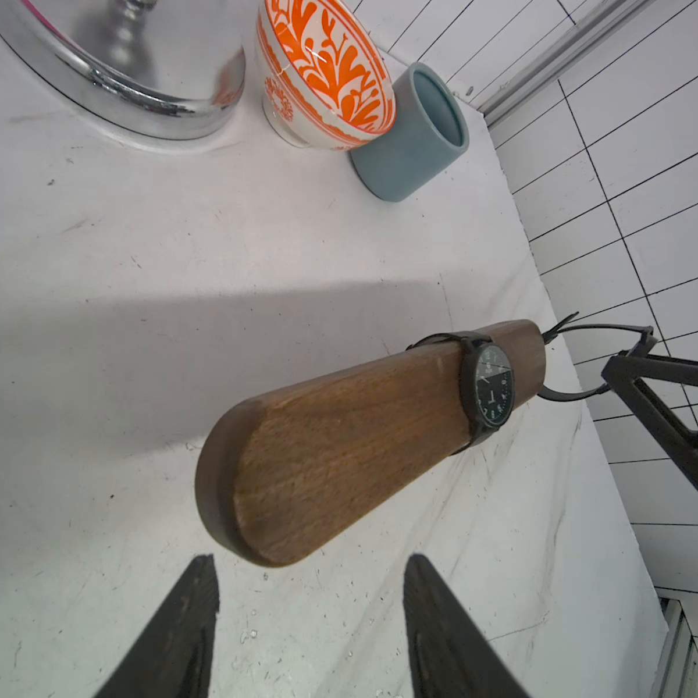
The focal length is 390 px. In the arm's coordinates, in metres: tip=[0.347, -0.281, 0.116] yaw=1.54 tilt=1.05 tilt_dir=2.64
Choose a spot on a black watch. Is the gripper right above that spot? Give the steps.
Black watch: pixel (487, 379)
Where the gripper would land: (255, 566)
Gap right in the image ≈ 0.122 m
Gap up in the image ≈ 0.074 m
Image right, in the arm's axes = (cos(yaw), sin(yaw)) = (cos(1.54), sin(1.54)) = (0.031, 1.000)
Image up, in the arm's axes = (-sin(yaw), cos(yaw)) = (-1.000, 0.031)
Move = gap right × image right + gap up × image up = 0.122 × (0.031, 1.000) + 0.074 × (-1.000, 0.031) = (-0.070, 0.124) m
Target = tip + move = (0.347, -0.281) + (-0.070, 0.124) = (0.277, -0.157) m
Length of the move = √((-0.070)² + 0.124²) = 0.142 m
Lined up (within 0.02 m)? 0.142 ≥ 0.02, so no
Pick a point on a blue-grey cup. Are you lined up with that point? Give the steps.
Blue-grey cup: pixel (397, 163)
Where the gripper would land: (255, 566)
Gap right in the image ≈ 0.139 m
Gap up in the image ≈ 0.264 m
Image right, in the arm's axes = (cos(yaw), sin(yaw)) = (cos(1.54), sin(1.54)) = (0.031, 1.000)
Image up, in the arm's axes = (-sin(yaw), cos(yaw)) = (-1.000, 0.031)
Move = gap right × image right + gap up × image up = 0.139 × (0.031, 1.000) + 0.264 × (-1.000, 0.031) = (-0.260, 0.147) m
Target = tip + move = (0.347, -0.281) + (-0.260, 0.147) = (0.087, -0.134) m
Length of the move = √((-0.260)² + 0.147²) = 0.299 m
Lined up (within 0.02 m)? 0.299 ≥ 0.02, so no
